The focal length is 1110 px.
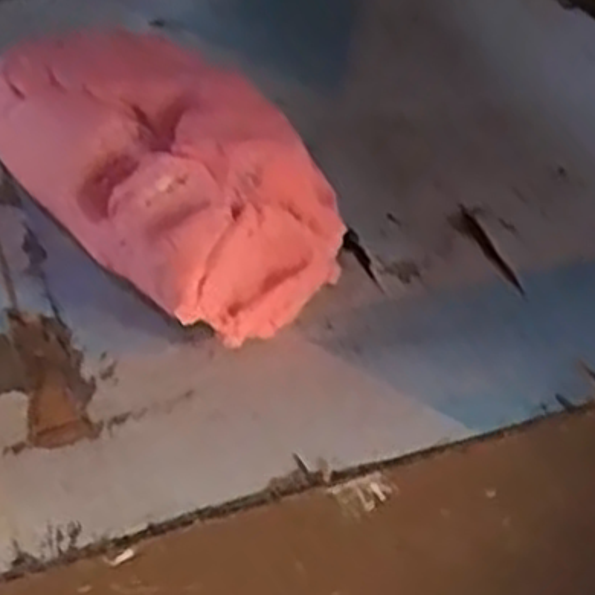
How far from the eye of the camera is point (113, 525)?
45.0cm

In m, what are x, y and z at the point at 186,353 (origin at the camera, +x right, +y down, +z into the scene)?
(-0.052, 0.027, 0.534)

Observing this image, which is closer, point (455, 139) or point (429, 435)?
point (429, 435)

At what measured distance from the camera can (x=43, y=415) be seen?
0.50 m

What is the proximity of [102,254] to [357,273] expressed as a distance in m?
0.13

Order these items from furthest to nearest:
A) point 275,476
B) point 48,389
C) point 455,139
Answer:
1. point 455,139
2. point 48,389
3. point 275,476

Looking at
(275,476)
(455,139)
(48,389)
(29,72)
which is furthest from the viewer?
(455,139)

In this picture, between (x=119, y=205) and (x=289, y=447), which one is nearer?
(x=289, y=447)

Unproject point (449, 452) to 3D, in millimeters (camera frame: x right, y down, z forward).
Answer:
(66, 67, 478)

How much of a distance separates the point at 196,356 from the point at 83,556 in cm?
12.8

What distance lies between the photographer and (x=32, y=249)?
23.93 inches

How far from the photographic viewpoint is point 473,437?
485 millimetres

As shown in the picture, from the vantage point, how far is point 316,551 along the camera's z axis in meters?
0.48

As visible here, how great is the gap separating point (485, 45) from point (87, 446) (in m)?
0.49

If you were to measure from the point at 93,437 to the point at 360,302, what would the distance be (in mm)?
152

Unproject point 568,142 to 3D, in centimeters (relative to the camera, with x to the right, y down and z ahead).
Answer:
(17.4, -9.9, 71.4)

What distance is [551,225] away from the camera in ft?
2.08

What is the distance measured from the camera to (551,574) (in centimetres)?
55.9

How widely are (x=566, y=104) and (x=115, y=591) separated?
474 millimetres

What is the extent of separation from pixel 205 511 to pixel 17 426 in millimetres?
102

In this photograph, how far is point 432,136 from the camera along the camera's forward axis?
2.366ft

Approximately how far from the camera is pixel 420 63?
0.82 metres

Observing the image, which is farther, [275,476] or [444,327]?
[444,327]
